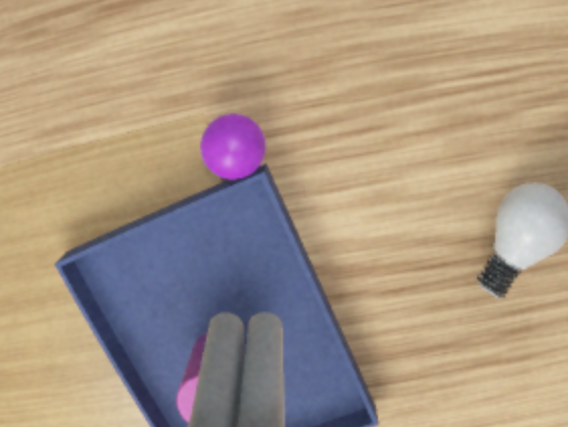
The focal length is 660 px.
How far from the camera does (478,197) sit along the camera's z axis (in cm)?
45.3

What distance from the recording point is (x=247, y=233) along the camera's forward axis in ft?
1.521

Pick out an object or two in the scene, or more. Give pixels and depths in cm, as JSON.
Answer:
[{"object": "tray", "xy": [203, 278], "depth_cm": 47.5}, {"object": "ball", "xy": [233, 146], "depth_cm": 40.6}, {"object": "bulb", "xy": [524, 233], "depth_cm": 41.0}]

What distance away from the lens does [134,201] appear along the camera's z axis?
0.463m

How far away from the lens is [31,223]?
0.470m
